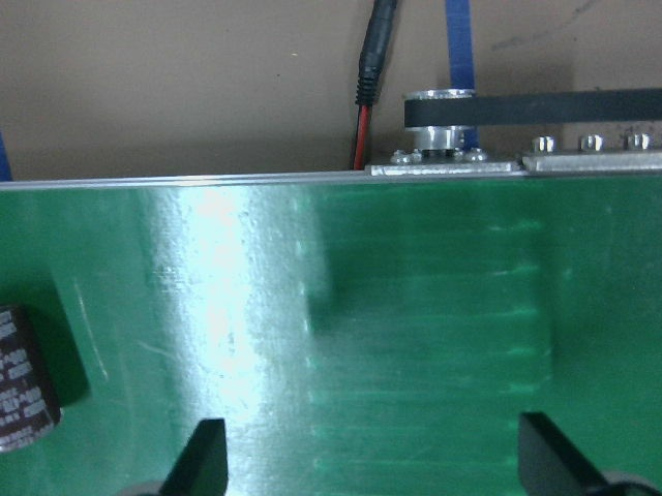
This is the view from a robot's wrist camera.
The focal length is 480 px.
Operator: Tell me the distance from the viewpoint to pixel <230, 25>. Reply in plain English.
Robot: In camera coordinates, pixel <230, 25> has a depth of 22.2 centimetres.
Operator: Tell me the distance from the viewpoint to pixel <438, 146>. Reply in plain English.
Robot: In camera coordinates, pixel <438, 146> has a depth of 18.1 centimetres.
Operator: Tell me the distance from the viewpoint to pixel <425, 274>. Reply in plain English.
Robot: In camera coordinates, pixel <425, 274> has a depth of 16.5 centimetres.
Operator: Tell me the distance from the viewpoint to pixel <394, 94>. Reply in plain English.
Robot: In camera coordinates, pixel <394, 94> has a depth of 21.7 centimetres.
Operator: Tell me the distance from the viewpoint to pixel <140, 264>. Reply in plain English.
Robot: In camera coordinates, pixel <140, 264> has a depth of 18.2 centimetres.
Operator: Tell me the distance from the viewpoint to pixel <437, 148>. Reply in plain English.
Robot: In camera coordinates, pixel <437, 148> has a depth of 18.2 centimetres.
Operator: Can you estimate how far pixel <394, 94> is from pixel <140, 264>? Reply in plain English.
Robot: A string stretched from pixel <140, 264> to pixel <394, 94> would measure 13.1 centimetres.
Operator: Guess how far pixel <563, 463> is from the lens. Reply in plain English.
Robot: Relative to the camera, pixel <563, 463> sits at a depth of 11.6 centimetres.
